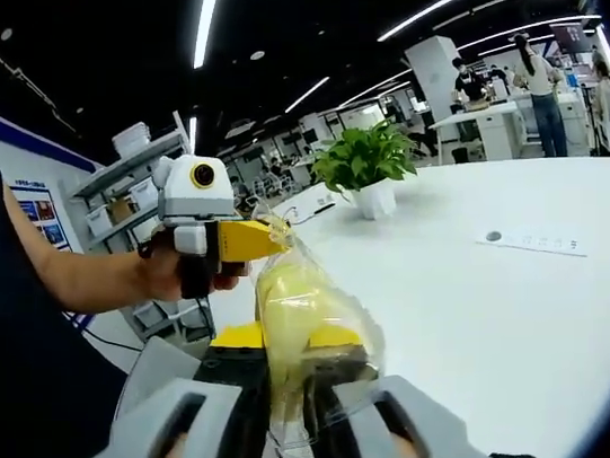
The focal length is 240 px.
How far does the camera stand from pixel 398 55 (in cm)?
423.3

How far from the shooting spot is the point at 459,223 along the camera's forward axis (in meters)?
0.53

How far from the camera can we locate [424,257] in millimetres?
495

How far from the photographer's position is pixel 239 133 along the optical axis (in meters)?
5.24

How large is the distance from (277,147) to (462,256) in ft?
18.16

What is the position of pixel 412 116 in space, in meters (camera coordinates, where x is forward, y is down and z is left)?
(4.747, -2.595, -2.577)

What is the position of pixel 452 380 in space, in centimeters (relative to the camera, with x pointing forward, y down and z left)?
(21.8, 20.0, -19.7)

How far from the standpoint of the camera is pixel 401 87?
4625mm

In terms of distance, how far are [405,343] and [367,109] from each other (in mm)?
5704

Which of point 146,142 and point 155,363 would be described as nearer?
point 155,363

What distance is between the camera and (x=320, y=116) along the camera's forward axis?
5265 millimetres

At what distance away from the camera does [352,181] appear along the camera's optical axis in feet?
2.54

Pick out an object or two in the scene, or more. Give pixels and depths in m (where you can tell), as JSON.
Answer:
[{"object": "potted plant", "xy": [367, 173], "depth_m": 0.732}, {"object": "yellow silicone block", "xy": [303, 302]}, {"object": "wide white table", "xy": [513, 324]}]

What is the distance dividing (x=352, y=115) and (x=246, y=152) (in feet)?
8.83

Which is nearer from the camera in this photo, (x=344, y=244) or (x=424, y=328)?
(x=424, y=328)

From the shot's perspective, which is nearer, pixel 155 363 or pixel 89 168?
pixel 155 363

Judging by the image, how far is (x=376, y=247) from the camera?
642 millimetres

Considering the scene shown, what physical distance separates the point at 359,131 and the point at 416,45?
544.2cm
